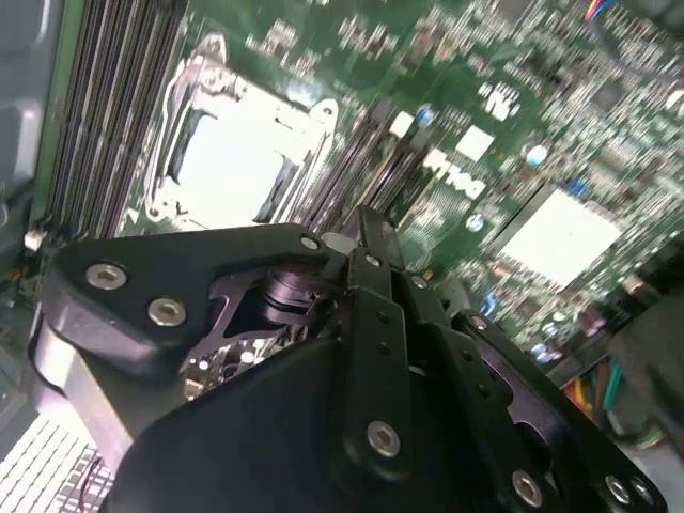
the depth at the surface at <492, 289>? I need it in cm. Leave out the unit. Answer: 23.9
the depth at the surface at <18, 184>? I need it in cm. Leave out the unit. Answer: 22.1
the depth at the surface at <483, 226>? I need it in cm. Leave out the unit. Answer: 21.9
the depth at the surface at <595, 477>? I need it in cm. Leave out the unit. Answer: 8.3
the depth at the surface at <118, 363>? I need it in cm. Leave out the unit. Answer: 6.9
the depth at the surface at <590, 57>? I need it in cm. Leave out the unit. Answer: 17.5
